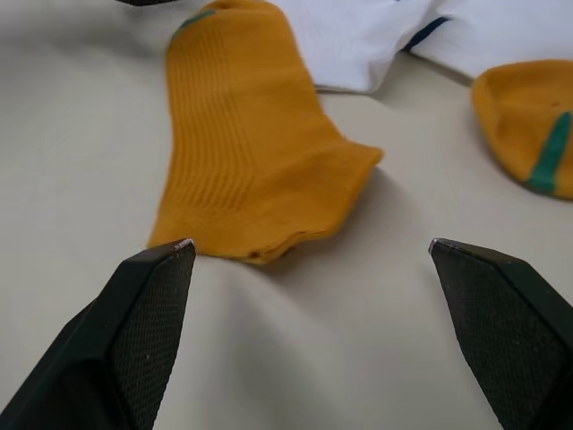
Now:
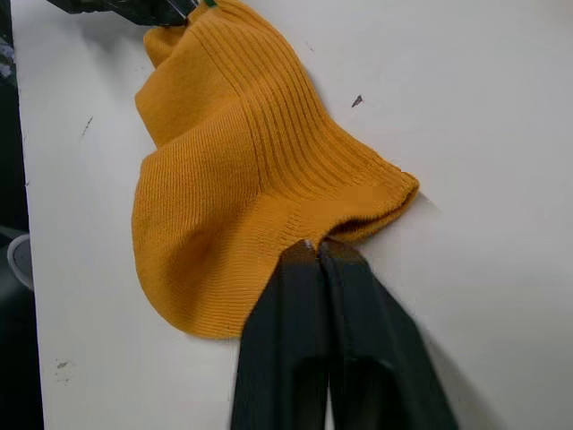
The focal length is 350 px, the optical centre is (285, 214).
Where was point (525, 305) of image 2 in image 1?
out of view
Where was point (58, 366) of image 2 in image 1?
out of view
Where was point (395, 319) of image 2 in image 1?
on the gripper
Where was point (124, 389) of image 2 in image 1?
out of view
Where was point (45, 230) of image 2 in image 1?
out of view
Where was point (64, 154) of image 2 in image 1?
out of view
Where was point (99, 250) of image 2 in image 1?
out of view
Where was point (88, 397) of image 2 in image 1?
out of view
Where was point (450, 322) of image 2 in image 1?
out of view
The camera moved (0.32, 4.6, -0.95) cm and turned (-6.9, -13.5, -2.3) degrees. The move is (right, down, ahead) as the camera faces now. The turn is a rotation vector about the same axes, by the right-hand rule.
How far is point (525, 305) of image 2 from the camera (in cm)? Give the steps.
Match in image 1: out of view, so can't triangulate
Estimated depth ≈ 9.1 cm
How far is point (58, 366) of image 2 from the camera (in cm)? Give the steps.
Match in image 1: out of view, so can't triangulate
Estimated depth ≈ 13.0 cm
